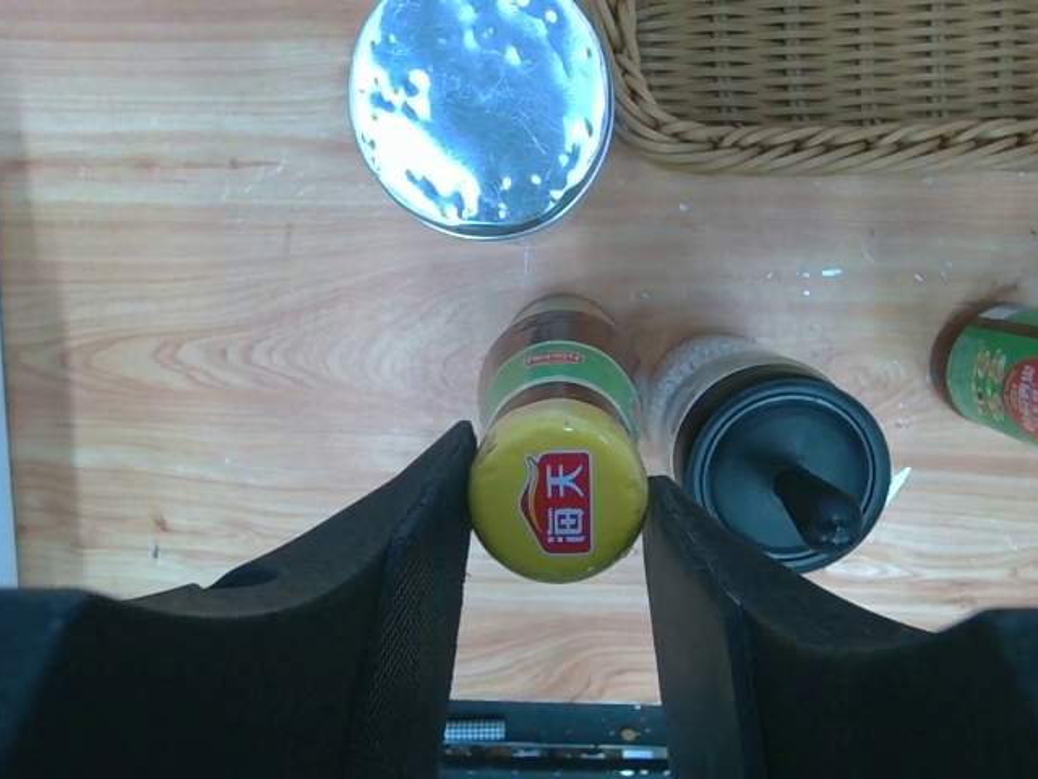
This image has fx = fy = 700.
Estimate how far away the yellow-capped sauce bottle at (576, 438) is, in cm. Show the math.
Real size ≈ 2.7 cm
Edge pixels: (484, 438), (636, 438)
Apparent size = 636 − 484 = 152 px
Depth = focal length × real size ÷ apparent size = 700 × 2.7 ÷ 152 = 12.4 cm
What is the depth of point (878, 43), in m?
0.28
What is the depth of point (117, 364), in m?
0.31
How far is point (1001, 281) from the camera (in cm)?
30.3
